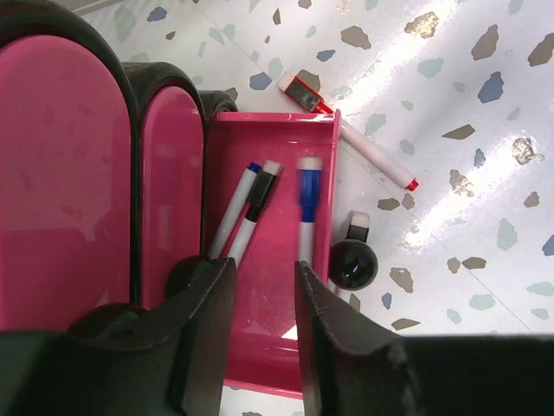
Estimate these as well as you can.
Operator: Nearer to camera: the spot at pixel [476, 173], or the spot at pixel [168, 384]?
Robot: the spot at pixel [168, 384]
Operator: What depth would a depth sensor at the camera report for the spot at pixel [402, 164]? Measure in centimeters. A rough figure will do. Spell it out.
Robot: twenty-two centimetres
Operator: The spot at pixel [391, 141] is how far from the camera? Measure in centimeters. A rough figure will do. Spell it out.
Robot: twenty-two centimetres
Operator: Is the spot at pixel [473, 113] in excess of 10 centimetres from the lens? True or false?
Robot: true
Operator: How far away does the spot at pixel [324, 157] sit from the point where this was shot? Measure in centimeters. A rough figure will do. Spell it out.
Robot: twenty-one centimetres
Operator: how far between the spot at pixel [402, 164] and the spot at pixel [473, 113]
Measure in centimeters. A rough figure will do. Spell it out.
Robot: five centimetres
